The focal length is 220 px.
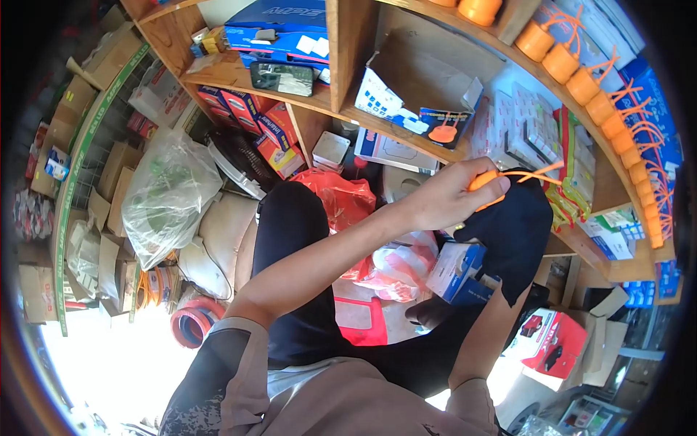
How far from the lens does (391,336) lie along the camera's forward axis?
97.4 centimetres

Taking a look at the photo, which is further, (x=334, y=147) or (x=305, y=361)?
(x=334, y=147)

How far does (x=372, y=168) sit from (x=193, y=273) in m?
0.95

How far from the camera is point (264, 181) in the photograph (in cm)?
81.1

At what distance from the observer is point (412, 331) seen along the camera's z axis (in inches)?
38.51

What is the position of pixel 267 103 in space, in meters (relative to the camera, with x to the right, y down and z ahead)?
(-0.287, -0.402, 0.665)

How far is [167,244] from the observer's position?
638 mm

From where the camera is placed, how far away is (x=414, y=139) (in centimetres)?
43.7

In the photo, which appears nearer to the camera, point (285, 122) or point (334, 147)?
point (285, 122)

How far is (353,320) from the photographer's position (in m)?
1.01

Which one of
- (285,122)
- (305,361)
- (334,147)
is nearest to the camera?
(305,361)

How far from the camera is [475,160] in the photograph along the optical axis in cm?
22.5

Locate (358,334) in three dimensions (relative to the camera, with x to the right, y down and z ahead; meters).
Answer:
(0.025, 0.339, 0.591)

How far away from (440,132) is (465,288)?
0.46m

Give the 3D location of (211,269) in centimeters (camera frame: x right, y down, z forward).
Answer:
(-61.2, 22.2, 83.4)

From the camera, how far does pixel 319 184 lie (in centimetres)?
70.8

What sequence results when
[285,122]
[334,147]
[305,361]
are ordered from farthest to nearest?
[334,147], [285,122], [305,361]

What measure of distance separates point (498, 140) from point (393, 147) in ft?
0.98

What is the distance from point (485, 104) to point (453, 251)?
48.8cm

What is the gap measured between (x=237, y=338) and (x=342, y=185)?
51.8 centimetres

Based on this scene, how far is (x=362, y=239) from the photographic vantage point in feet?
0.83

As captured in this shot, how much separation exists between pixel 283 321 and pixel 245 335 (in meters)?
0.15
